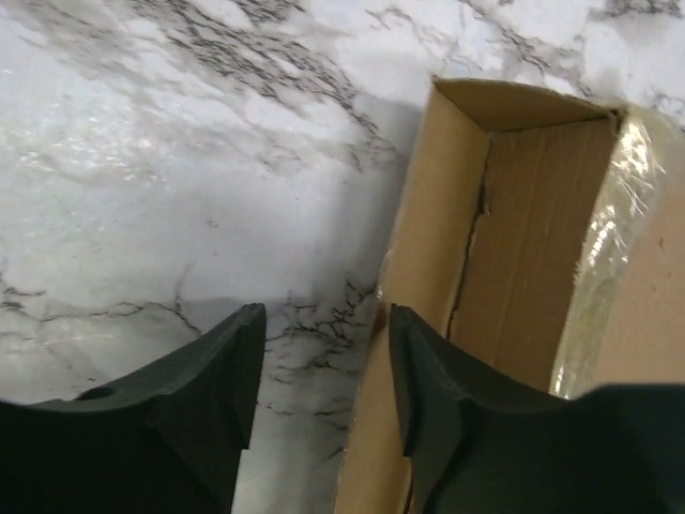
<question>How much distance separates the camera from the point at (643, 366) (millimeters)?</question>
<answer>From the viewpoint of this photo, the point at (643, 366) is 164 millimeters away.</answer>
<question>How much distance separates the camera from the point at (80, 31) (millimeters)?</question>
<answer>From the viewpoint of this photo, the point at (80, 31) is 125 millimeters away.</answer>
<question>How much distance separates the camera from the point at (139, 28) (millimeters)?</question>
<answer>From the viewpoint of this photo, the point at (139, 28) is 131 millimeters away.</answer>
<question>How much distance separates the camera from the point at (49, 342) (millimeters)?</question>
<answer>From the viewpoint of this photo, the point at (49, 342) is 135 millimeters away.</answer>
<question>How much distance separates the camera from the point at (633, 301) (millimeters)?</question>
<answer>From the viewpoint of this photo, the point at (633, 301) is 155 millimeters away.</answer>
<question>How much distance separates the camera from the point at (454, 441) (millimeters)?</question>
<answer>From the viewpoint of this photo, the point at (454, 441) is 63 millimeters away.</answer>
